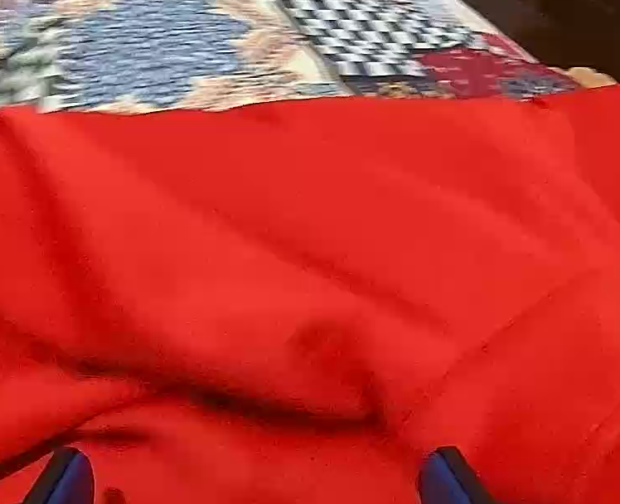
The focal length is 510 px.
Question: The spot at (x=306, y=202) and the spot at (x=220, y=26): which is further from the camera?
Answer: The spot at (x=220, y=26).

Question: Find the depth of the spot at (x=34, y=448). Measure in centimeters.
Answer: Approximately 13.7 centimeters.

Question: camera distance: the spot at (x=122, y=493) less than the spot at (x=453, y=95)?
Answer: Yes.

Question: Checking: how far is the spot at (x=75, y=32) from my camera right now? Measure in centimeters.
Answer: Approximately 30.7 centimeters.

